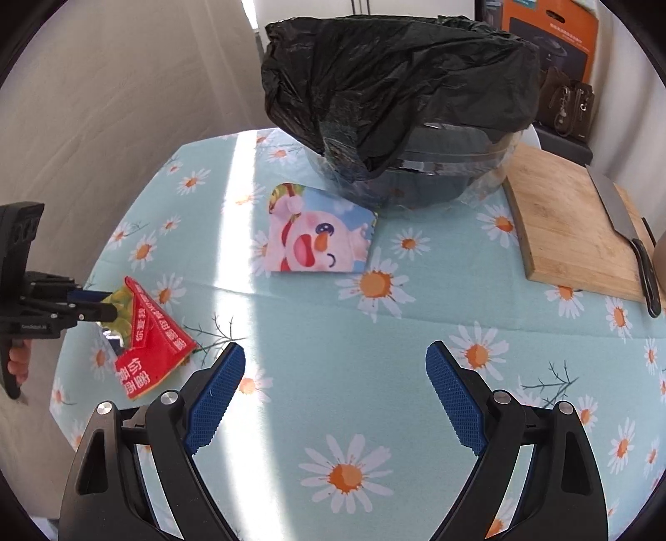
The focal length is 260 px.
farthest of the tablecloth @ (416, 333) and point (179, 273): point (179, 273)
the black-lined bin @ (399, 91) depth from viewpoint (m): 0.113
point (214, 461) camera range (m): 0.149
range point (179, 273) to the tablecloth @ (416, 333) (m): 0.247
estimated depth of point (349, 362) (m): 0.183
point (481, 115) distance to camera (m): 0.118
